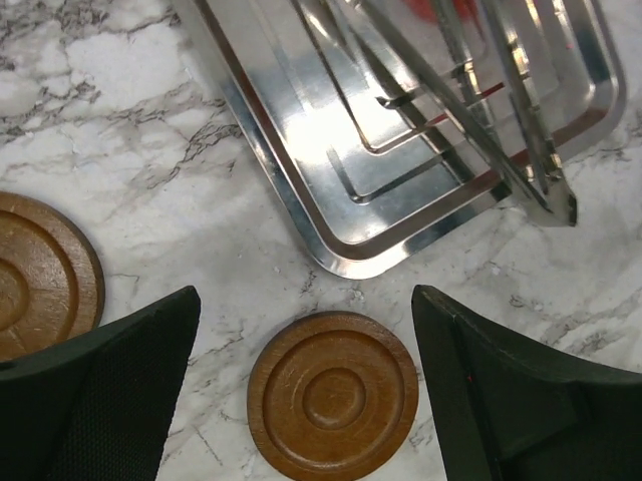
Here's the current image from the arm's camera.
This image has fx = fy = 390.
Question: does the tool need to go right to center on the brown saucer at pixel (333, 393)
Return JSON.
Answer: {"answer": true}

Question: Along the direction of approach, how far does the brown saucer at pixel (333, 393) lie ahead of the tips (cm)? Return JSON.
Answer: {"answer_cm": 0.6}

